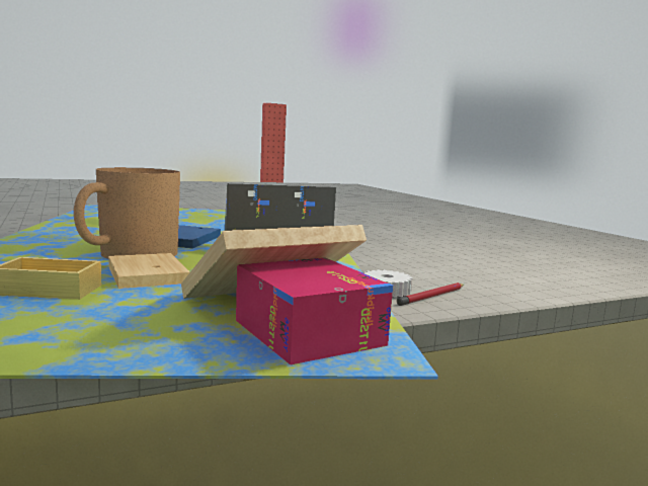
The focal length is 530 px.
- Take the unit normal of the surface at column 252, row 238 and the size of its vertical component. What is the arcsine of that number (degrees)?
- 33 deg
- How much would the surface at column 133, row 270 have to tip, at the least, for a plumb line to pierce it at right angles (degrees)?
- 1 deg
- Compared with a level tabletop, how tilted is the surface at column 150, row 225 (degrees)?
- 88 deg
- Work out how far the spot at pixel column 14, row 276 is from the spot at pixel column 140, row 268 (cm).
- 10cm
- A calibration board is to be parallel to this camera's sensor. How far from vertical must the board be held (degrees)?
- 11 deg
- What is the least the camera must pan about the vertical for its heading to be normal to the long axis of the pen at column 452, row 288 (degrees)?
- 44 deg
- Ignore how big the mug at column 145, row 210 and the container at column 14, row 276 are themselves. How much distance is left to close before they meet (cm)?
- 6cm
